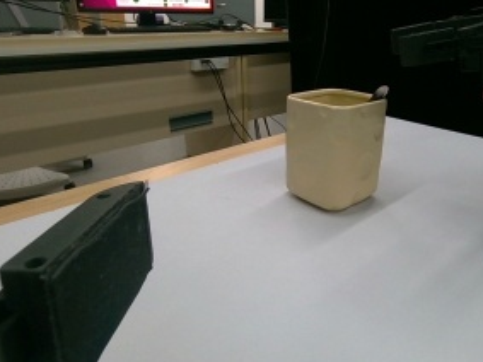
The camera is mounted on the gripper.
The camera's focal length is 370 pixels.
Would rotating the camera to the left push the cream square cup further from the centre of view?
Yes
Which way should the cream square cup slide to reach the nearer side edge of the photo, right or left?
Right
